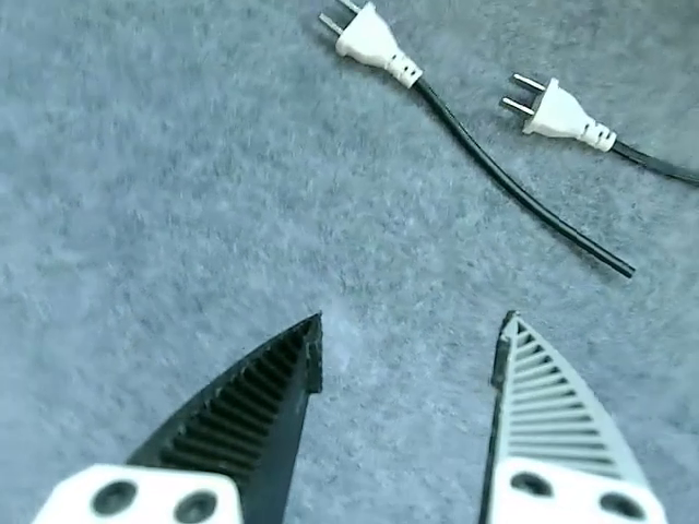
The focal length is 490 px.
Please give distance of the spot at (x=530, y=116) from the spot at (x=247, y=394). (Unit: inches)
7.1 in

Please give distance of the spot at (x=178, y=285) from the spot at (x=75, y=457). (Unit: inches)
3.6 in

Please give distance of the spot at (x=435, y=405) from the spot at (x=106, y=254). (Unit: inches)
6.5 in

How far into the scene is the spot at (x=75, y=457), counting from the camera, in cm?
22.5 cm

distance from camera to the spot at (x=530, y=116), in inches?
8.6 in

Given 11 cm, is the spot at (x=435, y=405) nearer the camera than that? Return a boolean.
false

